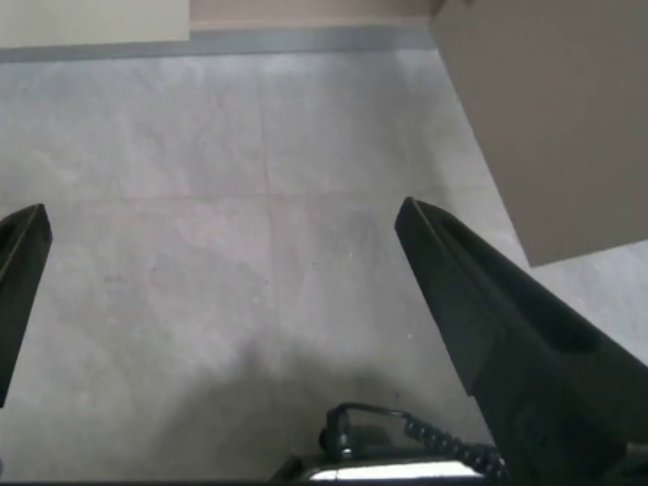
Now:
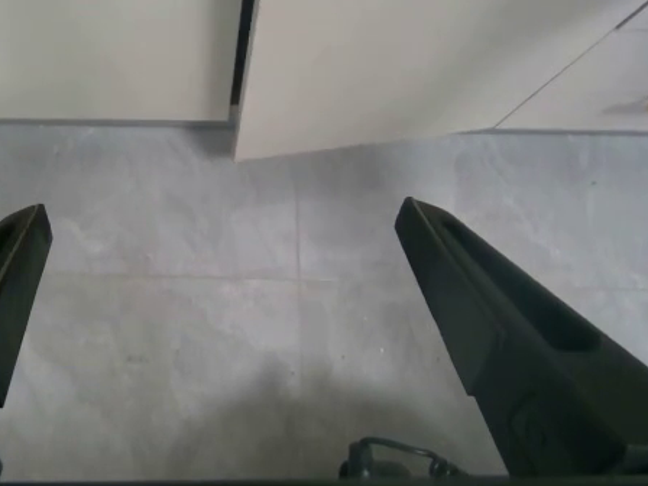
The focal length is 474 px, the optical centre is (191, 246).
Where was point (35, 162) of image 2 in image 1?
[3, 98]
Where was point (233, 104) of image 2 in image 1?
[193, 23]
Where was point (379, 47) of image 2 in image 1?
out of view
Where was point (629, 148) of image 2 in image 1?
hidden
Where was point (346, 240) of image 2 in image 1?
[312, 155]
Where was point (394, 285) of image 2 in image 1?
[360, 194]
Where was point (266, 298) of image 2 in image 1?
[238, 213]
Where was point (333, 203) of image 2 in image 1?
[298, 120]
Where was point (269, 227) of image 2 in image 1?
[237, 147]
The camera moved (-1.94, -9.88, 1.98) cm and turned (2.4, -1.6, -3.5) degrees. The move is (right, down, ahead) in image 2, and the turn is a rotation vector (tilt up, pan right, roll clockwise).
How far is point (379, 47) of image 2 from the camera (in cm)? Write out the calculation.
Same point in image 1: out of view, so can't triangulate
Estimated depth ≈ 56.1 cm
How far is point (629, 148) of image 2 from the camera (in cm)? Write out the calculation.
Same point in image 1: hidden, so can't triangulate
Estimated depth ≈ 84.0 cm
